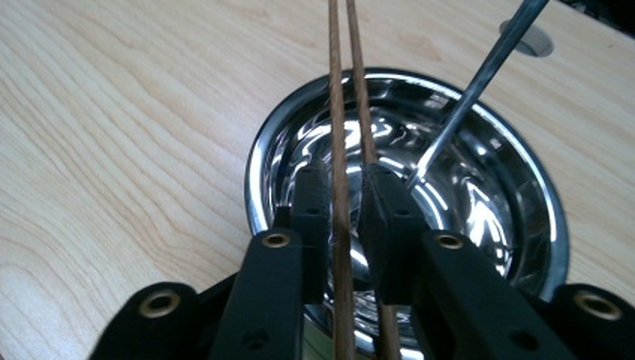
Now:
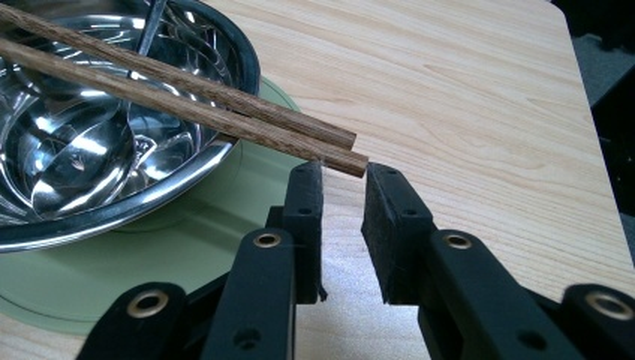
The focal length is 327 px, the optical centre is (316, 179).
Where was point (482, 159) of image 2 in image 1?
out of view
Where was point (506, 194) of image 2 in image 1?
out of view
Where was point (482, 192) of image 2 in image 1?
out of view
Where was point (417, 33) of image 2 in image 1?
out of view
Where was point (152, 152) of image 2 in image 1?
hidden
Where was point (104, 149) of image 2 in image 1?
hidden
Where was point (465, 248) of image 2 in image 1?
on the gripper
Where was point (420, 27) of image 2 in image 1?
out of view
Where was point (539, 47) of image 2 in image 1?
out of view
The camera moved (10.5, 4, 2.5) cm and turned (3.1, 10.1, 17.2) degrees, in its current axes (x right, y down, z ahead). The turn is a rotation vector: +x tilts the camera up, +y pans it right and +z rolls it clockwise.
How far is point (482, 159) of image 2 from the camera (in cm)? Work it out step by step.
Match in image 1: out of view, so can't triangulate
Estimated depth ≈ 18.9 cm
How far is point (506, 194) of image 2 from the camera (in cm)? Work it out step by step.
Match in image 1: out of view, so can't triangulate
Estimated depth ≈ 17.7 cm
